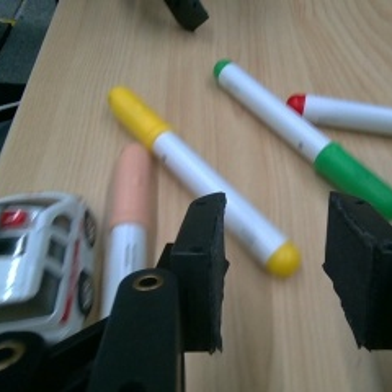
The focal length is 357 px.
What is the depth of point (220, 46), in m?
0.241
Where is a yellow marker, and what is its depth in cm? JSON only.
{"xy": [198, 175], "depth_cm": 16.1}
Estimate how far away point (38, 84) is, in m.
0.209
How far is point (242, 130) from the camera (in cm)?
19.9
